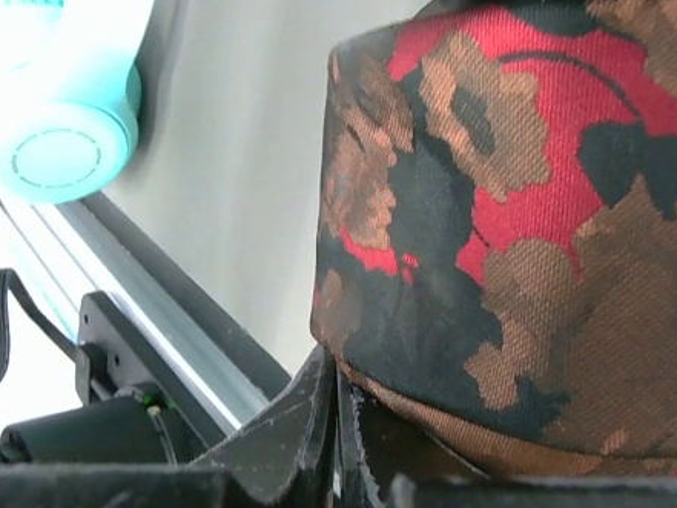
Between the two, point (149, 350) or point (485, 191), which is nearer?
point (485, 191)

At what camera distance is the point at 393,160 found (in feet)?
0.29

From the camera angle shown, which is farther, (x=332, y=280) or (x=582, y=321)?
(x=332, y=280)

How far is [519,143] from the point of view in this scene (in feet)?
0.25

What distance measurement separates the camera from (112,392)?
31.6 cm

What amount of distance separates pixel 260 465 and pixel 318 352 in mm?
58

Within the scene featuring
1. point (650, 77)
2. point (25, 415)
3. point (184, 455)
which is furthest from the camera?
point (25, 415)

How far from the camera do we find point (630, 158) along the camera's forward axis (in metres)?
0.07

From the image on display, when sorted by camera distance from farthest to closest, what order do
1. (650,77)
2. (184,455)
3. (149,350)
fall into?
1. (149,350)
2. (184,455)
3. (650,77)

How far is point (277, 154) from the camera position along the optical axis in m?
0.20

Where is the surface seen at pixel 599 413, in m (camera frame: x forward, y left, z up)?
(0.078, -0.034, -0.021)

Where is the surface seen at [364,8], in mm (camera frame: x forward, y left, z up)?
(169, -7, 69)

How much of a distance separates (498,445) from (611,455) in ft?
0.05

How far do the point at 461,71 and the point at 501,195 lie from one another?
0.02 metres

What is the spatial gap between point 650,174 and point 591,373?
26 millimetres

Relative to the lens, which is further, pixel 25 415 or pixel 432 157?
pixel 25 415

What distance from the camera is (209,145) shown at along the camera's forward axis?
0.24m

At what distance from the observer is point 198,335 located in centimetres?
28.8

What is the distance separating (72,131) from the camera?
9.32 inches

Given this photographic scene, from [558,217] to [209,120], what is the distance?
182 millimetres

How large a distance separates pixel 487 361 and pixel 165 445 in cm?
20.6

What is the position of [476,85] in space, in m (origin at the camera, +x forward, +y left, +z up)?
(0.078, -0.018, 0.022)

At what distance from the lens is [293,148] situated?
19.9 cm
